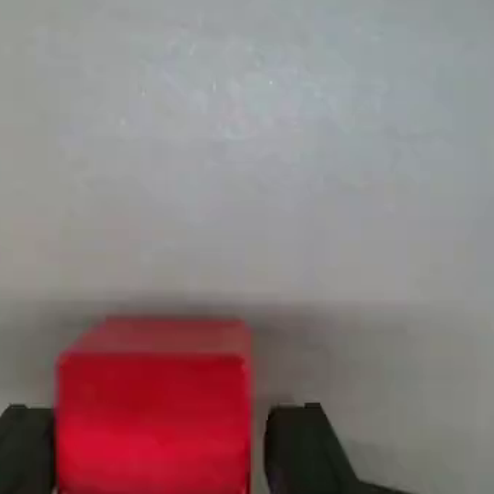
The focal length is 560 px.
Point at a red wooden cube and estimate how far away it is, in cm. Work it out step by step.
Position in the image: (151, 388)
Opposite edges: (57, 430), (249, 430)
Apparent span = 249 - 57 = 192 px
Actual span ≈ 4.5 cm
Depth = focal length * actual span / apparent span = 560 * 4.5 / 192 = 13.1 cm
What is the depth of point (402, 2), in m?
0.179
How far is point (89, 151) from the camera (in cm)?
18.5
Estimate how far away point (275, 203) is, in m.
0.183
